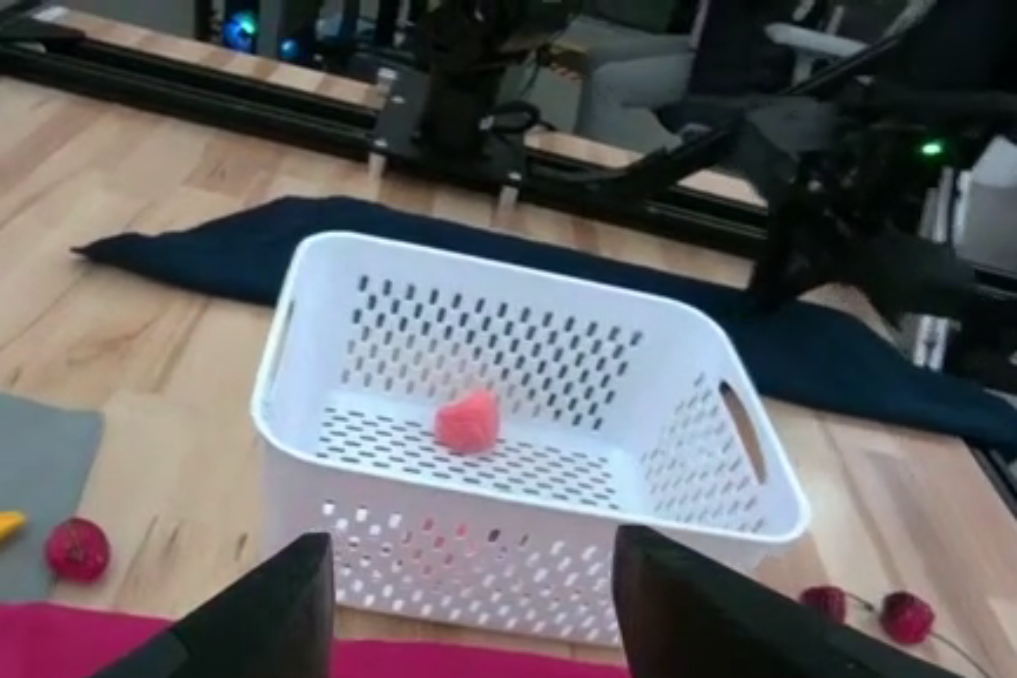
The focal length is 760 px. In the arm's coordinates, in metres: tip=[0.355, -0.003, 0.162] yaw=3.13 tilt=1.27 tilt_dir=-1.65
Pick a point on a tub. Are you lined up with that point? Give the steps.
Tub: pixel (522, 446)
Going straight down, the gripper lands: below the image
Gap right in the image ≈ 0.084 m
Gap up in the image ≈ 0.226 m
Image right, in the arm's axes = (cos(yaw), sin(yaw)) = (cos(3.13), sin(3.13)) = (-1.000, 0.012)
Image up, in the arm's axes = (-sin(yaw), cos(yaw)) = (-0.012, -1.000)
Move = gap right · image right + gap up · image up = 0.084 · (-1.000, 0.012) + 0.226 · (-0.012, -1.000) = (-0.087, -0.225) m
Target = tip + move = (0.355, -0.003) + (-0.087, -0.225) = (0.268, -0.228) m
Distance to move = √((-0.087)² + (-0.225)²) = 0.241 m
Lined up (within 0.02 m)? 0.241 ≥ 0.02, so no
